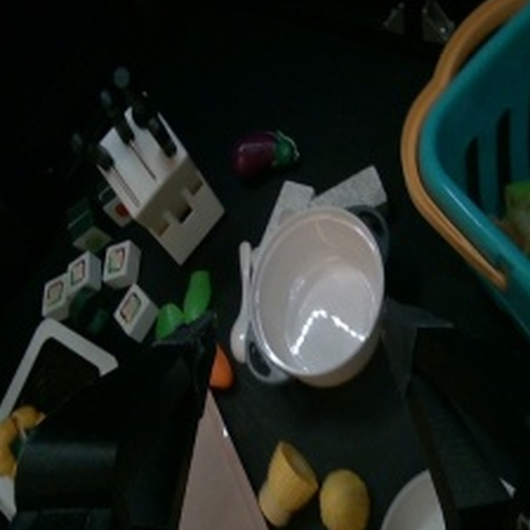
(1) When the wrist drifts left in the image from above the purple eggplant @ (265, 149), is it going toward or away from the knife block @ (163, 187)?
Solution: Toward.
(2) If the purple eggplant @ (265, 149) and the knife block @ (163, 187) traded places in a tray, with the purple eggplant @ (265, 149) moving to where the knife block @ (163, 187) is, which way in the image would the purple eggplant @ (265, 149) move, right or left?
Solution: Left.
